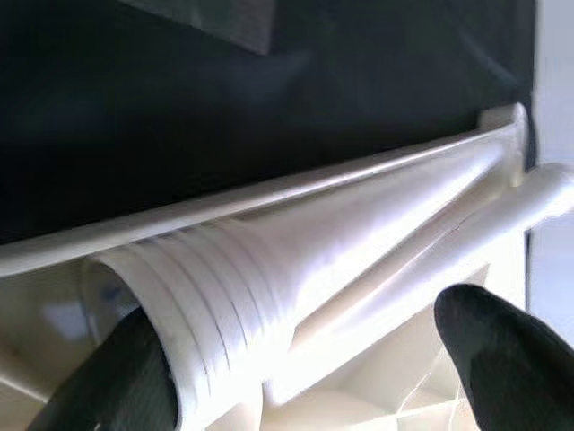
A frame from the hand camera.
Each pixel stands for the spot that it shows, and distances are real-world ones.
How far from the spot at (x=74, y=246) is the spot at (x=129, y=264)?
1.6 cm
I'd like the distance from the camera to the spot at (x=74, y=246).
7.6 cm
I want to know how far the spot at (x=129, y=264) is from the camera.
7.0 cm
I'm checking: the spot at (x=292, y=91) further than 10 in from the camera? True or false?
False
